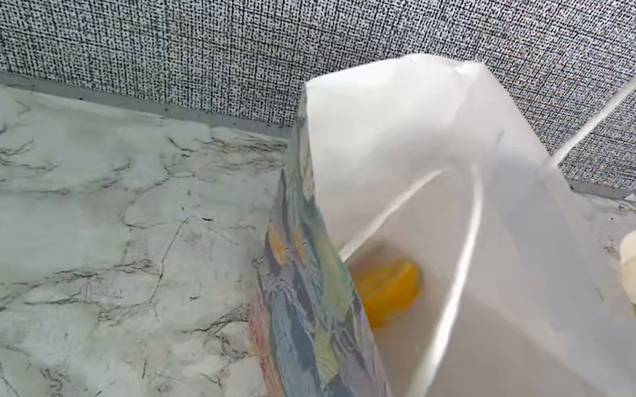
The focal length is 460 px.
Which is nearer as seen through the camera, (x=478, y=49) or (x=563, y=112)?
(x=478, y=49)

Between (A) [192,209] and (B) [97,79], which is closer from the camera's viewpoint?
(A) [192,209]

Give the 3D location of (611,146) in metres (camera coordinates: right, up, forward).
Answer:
(0.408, 0.068, 0.567)

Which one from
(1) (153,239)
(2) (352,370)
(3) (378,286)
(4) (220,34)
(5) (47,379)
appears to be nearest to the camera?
(2) (352,370)

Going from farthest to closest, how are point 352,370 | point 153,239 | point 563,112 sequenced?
point 563,112
point 153,239
point 352,370

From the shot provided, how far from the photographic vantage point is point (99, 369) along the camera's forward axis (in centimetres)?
39.5

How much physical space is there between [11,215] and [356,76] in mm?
356

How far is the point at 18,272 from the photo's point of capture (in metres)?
0.43

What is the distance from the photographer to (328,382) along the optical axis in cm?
22.0

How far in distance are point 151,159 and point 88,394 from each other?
0.20 meters

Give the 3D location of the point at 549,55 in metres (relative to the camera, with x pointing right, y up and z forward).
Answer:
(0.261, 0.151, 0.474)

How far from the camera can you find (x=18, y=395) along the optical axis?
382mm

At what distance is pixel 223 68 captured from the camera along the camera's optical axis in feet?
1.73

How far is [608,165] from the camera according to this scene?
594 millimetres

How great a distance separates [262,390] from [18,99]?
1.132 feet

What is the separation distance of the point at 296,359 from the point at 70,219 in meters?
0.27

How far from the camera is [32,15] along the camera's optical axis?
502 millimetres

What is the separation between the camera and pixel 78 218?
1.503 ft

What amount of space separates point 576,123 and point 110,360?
549 mm

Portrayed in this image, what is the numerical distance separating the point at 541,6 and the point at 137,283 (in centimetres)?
44.8

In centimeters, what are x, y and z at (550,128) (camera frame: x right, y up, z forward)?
(30.7, 8.6, 55.5)

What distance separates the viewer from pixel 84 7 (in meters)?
0.49

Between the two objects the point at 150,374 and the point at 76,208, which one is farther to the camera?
the point at 76,208
